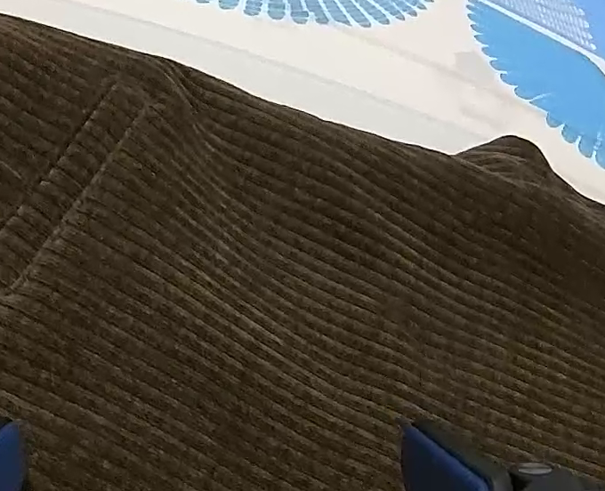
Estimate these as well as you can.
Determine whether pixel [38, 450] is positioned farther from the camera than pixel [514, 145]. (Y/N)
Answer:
N
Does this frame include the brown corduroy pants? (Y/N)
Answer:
Y
